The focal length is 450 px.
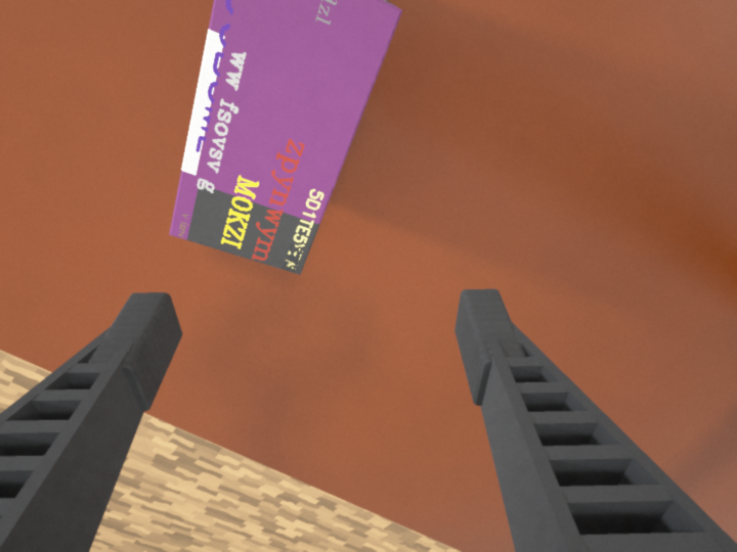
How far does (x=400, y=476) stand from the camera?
0.474m

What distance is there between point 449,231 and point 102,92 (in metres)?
0.227

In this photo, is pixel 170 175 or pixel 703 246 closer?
pixel 170 175

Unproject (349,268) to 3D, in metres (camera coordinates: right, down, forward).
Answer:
(-0.014, -0.006, 0.329)

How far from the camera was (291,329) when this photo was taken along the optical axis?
35.8 cm

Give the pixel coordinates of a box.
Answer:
(276, 122)

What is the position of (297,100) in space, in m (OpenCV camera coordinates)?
(-0.027, -0.067, 0.173)

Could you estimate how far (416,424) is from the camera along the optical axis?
1.405ft

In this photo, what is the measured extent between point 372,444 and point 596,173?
0.309m

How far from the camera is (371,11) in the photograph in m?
0.157

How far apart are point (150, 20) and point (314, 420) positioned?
1.080 feet

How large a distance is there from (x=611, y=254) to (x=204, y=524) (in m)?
2.483

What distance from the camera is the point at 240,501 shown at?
213.9 cm

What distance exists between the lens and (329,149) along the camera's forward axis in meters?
0.183

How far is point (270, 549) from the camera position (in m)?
2.396

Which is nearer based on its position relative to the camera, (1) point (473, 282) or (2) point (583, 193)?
(2) point (583, 193)

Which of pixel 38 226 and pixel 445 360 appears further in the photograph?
pixel 445 360

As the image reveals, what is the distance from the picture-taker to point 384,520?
7.487 feet
